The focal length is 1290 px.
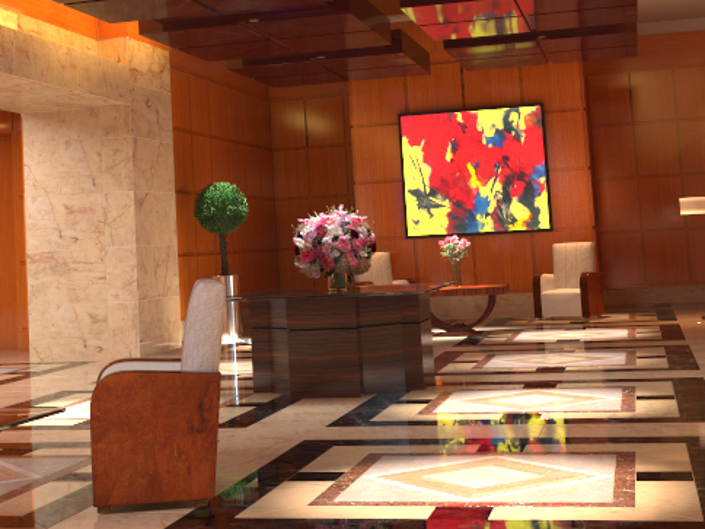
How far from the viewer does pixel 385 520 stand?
17.3 ft

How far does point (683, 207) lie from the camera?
50.6 feet

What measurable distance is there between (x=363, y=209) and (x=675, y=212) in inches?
187

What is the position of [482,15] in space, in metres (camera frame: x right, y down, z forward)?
(1.30, -2.46, 12.71)

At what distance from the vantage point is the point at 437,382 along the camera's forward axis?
10.2 m

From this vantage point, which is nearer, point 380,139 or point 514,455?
point 514,455

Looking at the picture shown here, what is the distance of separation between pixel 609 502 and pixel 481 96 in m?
12.8

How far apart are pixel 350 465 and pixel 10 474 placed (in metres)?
1.76

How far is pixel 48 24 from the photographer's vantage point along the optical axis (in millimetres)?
12757

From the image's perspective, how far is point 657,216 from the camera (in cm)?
1950

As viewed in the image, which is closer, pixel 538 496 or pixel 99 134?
pixel 538 496

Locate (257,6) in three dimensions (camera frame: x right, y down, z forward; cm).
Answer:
(-86, -233, 1150)

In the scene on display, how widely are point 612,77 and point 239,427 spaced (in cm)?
1290

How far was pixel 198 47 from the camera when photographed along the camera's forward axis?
13659mm

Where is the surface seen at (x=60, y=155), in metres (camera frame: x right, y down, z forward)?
(-3.23, -1.20, 14.08)

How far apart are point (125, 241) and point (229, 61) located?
2818 millimetres

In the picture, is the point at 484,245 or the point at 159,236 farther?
the point at 484,245

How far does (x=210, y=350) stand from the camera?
5731 millimetres

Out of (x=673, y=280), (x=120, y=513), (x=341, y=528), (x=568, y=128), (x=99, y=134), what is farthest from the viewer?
(x=673, y=280)

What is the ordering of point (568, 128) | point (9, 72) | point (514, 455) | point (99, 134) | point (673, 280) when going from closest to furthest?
1. point (514, 455)
2. point (9, 72)
3. point (99, 134)
4. point (568, 128)
5. point (673, 280)

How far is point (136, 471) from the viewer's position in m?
5.60

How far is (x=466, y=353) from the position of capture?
12645 millimetres

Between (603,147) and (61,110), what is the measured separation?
8.95 metres
